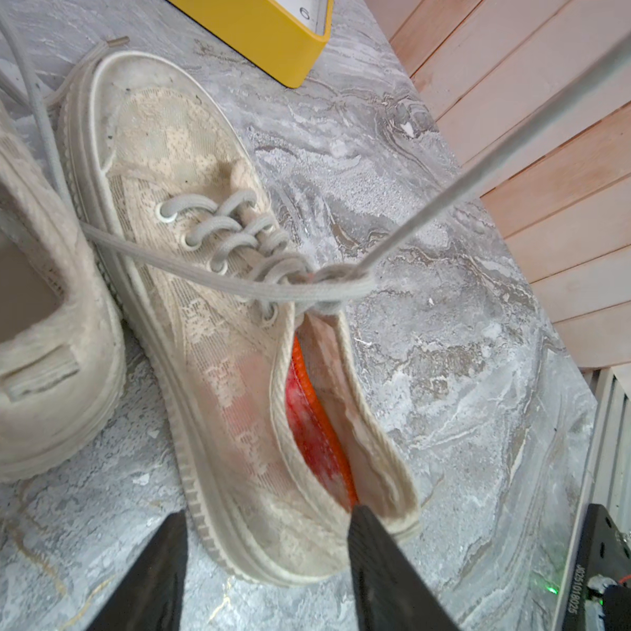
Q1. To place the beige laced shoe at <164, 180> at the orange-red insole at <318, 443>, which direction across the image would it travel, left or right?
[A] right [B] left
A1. [A] right

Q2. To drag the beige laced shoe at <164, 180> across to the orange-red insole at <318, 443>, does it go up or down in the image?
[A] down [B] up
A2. [A] down

